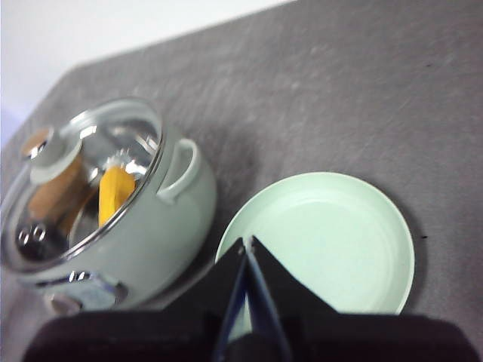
* **measured fingertip distance to the lid seen at (49,207):** 40.9 cm.
* **fingertip plane to the plate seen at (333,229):** 20.4 cm.
* **L/R offset from the gripper to the plate:** 9.2 cm right.
